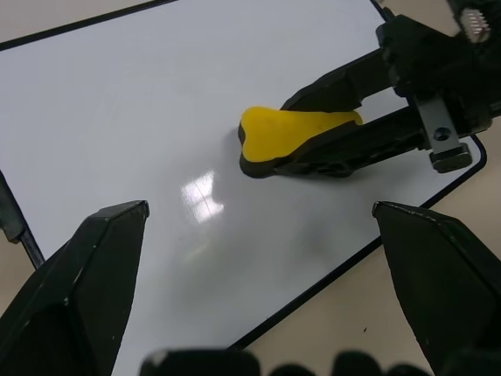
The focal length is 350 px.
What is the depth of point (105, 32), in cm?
18.8
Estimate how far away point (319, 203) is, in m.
0.18
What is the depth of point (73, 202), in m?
0.15
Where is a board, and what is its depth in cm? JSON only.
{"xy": [128, 103], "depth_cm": 17.6}
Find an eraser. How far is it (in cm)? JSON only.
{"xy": [296, 133], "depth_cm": 17.2}
